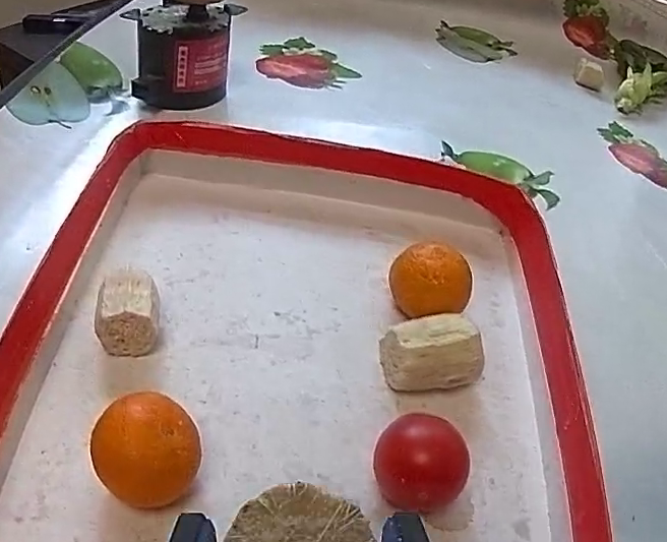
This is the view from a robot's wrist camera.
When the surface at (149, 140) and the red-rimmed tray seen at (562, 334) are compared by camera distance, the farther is the surface at (149, 140).
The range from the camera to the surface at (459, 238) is 0.32 m.
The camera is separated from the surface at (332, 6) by 0.56 m.
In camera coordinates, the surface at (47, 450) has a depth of 0.19 m.
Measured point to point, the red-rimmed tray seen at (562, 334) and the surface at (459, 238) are 0.09 m apart.
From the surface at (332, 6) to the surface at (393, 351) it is 0.44 m.
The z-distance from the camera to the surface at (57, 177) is 0.31 m.
